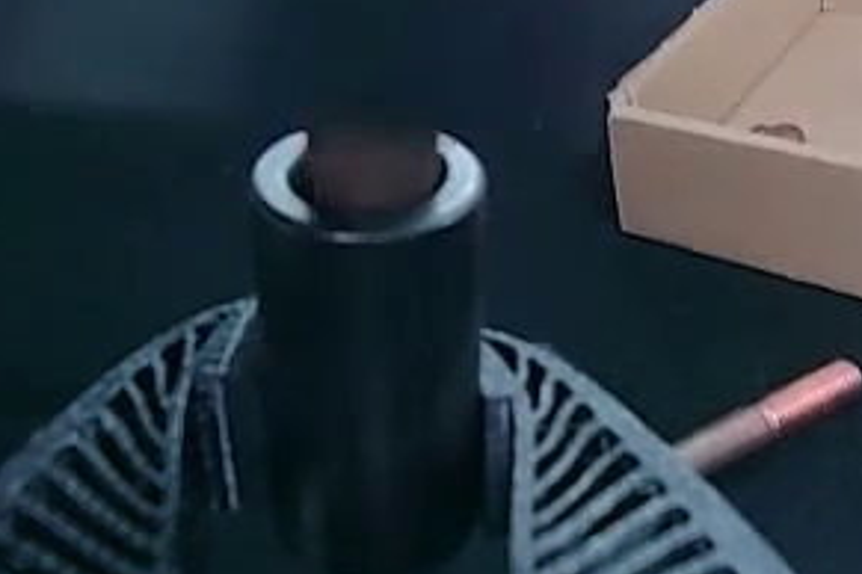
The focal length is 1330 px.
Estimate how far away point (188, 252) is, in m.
0.410
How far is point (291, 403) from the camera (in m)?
0.115
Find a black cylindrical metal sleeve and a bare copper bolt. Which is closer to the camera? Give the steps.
Black cylindrical metal sleeve: pixel (365, 344), depth ≈ 11.0 cm
Bare copper bolt: pixel (736, 436), depth ≈ 29.5 cm
Comparison: 11.0 < 29.5
Answer: black cylindrical metal sleeve
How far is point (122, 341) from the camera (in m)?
0.375
